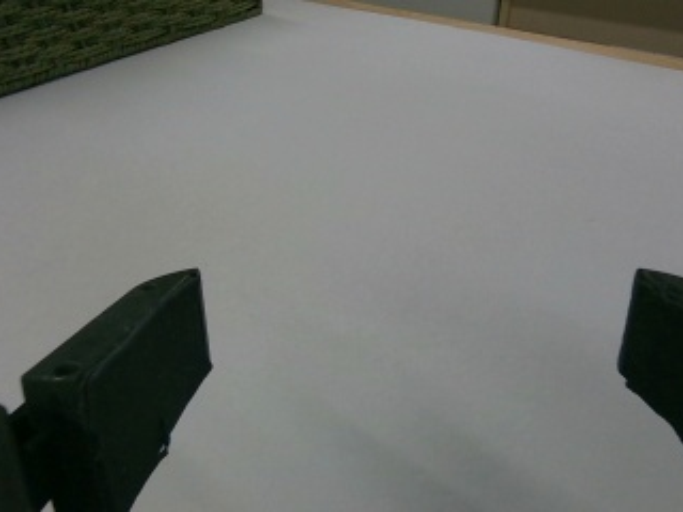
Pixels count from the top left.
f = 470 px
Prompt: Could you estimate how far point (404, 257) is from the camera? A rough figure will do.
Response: 19 centimeters.

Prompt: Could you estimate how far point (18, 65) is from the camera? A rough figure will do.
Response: 33 centimeters.

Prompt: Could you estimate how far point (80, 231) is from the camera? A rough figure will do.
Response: 22 centimeters.

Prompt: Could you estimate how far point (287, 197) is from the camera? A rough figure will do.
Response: 23 centimeters.

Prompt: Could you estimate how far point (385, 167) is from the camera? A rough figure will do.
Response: 24 centimeters.

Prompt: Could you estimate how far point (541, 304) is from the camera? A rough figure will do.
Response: 17 centimeters.

